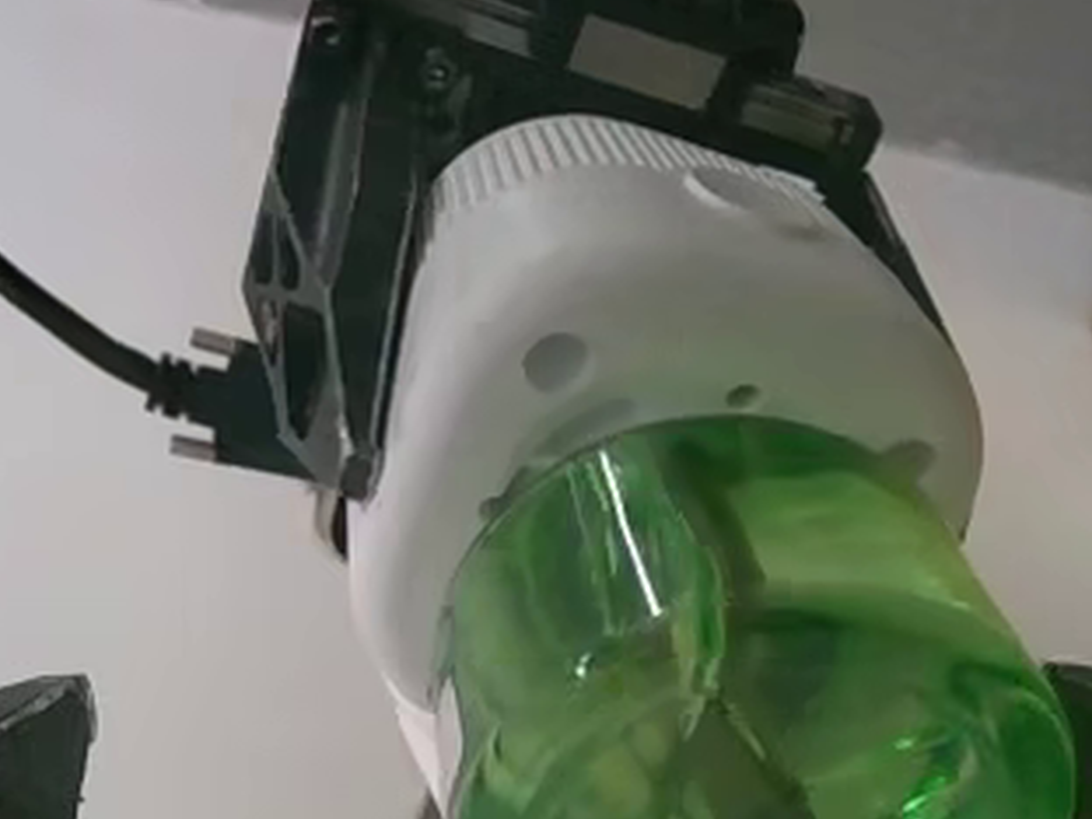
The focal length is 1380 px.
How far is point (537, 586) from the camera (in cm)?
10.7
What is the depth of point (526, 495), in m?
0.115
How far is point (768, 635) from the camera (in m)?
0.095
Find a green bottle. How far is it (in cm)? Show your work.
Location: (754, 747)
Edges: (457, 762), (1052, 696)
Apparent size = sqrt((1052 - 457)^2 + (762 - 696)^2) = 599 px
Real size: about 4.2 cm
Depth = focal length * real size / apparent size = 1380 * 4.2 / 599 = 9.7 cm
